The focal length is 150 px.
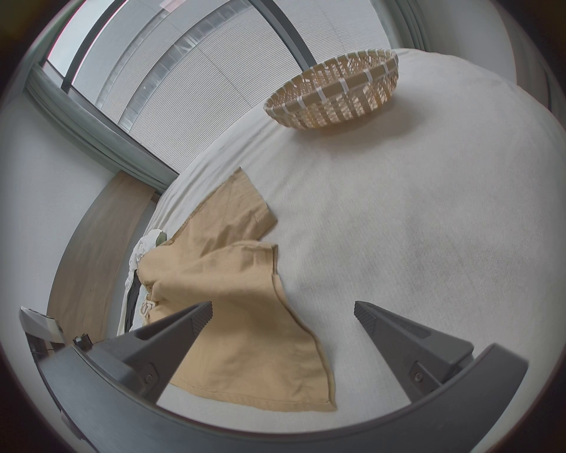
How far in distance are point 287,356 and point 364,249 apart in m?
0.114

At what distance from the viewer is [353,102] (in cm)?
15.7

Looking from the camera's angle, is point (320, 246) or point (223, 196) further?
point (223, 196)

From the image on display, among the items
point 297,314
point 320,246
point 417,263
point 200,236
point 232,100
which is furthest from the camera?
point 232,100

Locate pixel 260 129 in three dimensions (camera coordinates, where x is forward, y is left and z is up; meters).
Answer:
(0.428, 0.069, 0.310)

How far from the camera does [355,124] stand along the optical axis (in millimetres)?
204

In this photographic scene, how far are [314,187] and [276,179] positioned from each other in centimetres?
7.8

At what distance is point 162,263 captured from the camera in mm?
300

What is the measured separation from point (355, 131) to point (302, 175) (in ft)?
0.370

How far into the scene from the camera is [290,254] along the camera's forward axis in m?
0.162

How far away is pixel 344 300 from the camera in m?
0.112

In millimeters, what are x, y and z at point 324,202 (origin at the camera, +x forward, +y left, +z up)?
(169, -47, 28)

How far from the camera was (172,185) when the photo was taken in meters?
1.041

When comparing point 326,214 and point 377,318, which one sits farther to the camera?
point 326,214

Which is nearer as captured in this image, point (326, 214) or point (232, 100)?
point (326, 214)

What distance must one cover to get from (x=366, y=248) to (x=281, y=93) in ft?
1.271

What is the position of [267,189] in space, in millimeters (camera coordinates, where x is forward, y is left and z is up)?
(245, 24, 63)

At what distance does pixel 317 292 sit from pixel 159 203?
139.3 cm

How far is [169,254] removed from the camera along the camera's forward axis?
1.093 ft

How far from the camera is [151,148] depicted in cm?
94.4

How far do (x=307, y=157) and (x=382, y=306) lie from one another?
219 millimetres

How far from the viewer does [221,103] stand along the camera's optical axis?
85.7cm

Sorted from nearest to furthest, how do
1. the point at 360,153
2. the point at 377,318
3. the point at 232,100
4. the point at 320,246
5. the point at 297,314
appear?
the point at 377,318 < the point at 297,314 < the point at 320,246 < the point at 360,153 < the point at 232,100
